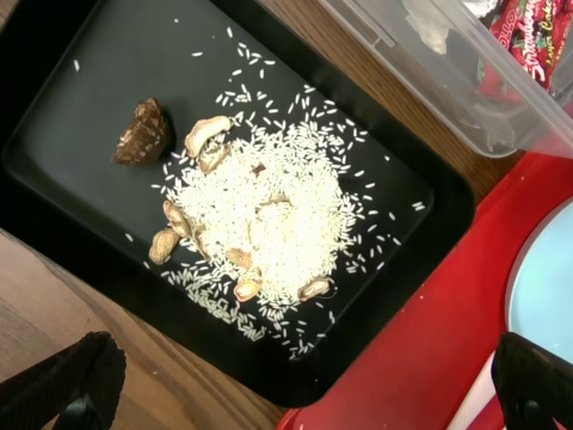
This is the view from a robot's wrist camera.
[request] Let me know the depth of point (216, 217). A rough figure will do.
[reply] around 10 inches
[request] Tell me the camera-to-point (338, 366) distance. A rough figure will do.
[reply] around 10 inches
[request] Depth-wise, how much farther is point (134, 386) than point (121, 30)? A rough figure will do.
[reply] around 2 inches
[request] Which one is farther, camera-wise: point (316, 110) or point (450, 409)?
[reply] point (450, 409)
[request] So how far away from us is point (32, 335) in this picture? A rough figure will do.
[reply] around 11 inches
